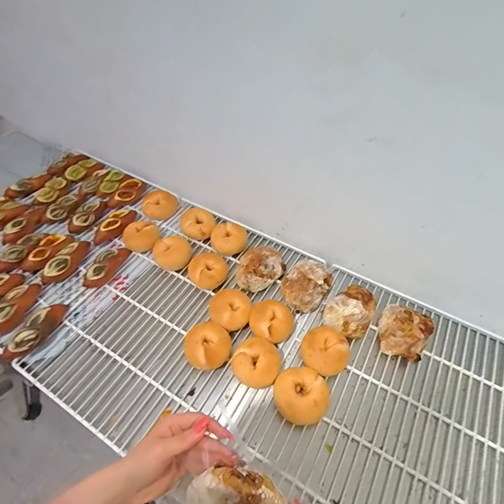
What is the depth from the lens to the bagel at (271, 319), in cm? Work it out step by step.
Edges: (248, 321), (294, 321)
Actual span across the view ≈ 10.6 cm
Apparent span = 294 - 248 = 46 px
Focal length ≈ 320 px
Distance from the camera = focal length × actual span / apparent span = 320 × 10.6 / 46 = 73.7 cm
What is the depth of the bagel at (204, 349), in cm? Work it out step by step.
Edges: (207, 321), (207, 370)
Actual span across the view ≈ 10.8 cm
Apparent span = 370 - 321 = 49 px
Distance from the camera = focal length × actual span / apparent span = 320 × 10.8 / 49 = 70.5 cm
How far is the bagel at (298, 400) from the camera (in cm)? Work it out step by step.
Edges: (301, 366), (301, 426)
Actual span across the view ≈ 12.1 cm
Apparent span = 426 - 366 = 60 px
Distance from the camera = focal length × actual span / apparent span = 320 × 12.1 / 60 = 64.5 cm
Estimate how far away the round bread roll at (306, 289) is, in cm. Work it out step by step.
Edges: (323, 263), (290, 307)
Actual span across the view ≈ 13.9 cm
Apparent span = √((323 - 290)² + (307 - 263)²) = 55 px
Distance from the camera = focal length × actual span / apparent span = 320 × 13.9 / 55 = 80.9 cm
